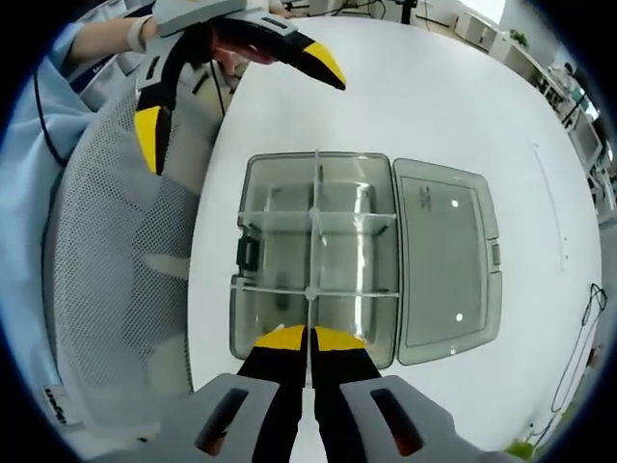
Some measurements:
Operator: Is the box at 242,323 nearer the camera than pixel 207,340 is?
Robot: Yep
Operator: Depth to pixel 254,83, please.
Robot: 251 mm
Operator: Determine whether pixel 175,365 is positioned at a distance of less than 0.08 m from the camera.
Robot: Nope
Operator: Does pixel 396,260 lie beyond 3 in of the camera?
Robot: Yep
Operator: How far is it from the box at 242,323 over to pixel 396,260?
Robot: 119 mm
